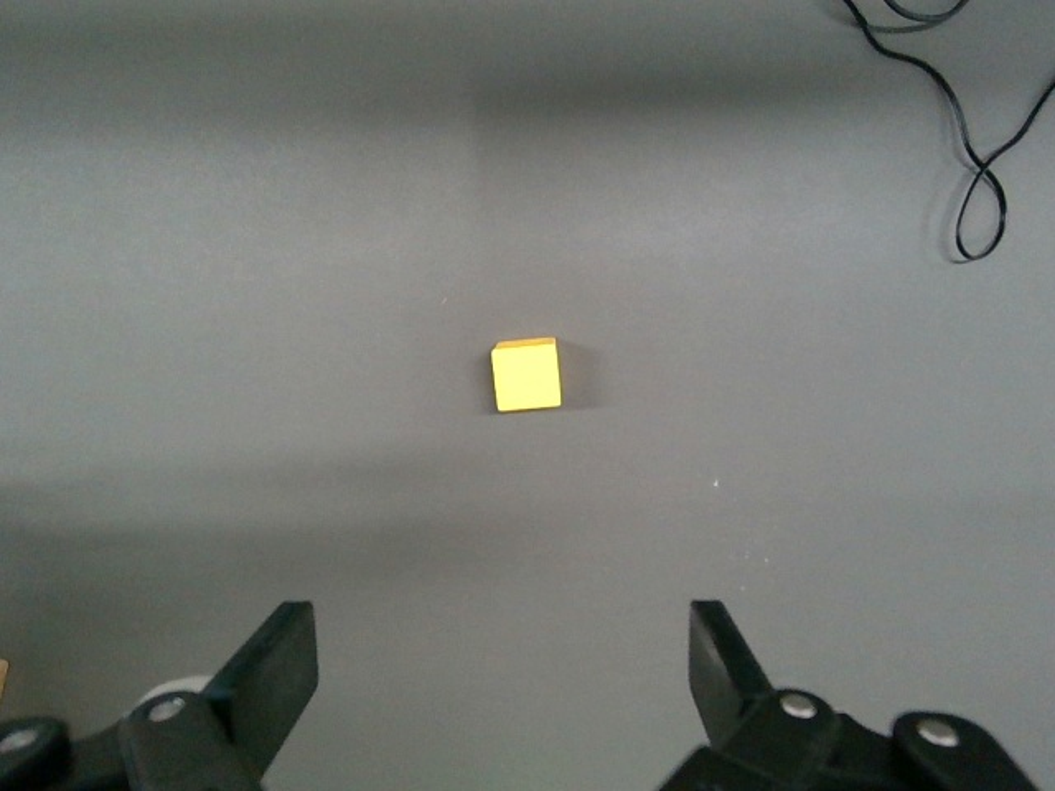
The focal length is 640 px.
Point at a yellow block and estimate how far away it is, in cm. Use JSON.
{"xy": [525, 366], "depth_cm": 50.0}
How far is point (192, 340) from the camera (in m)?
0.555
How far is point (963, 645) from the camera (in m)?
0.581
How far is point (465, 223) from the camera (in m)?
0.529
